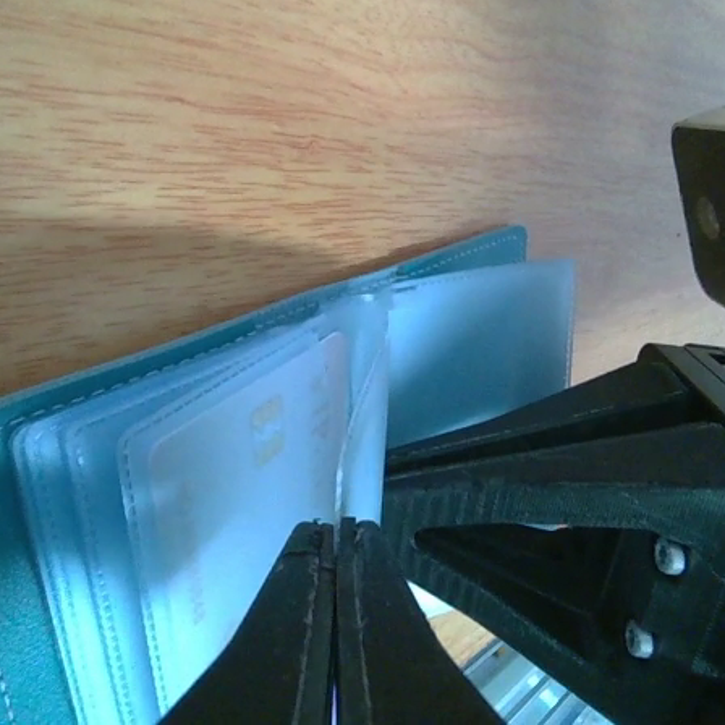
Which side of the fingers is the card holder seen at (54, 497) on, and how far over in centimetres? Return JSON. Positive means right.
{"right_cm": -4.2}

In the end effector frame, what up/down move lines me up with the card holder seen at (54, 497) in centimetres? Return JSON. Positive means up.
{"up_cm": 0.9}

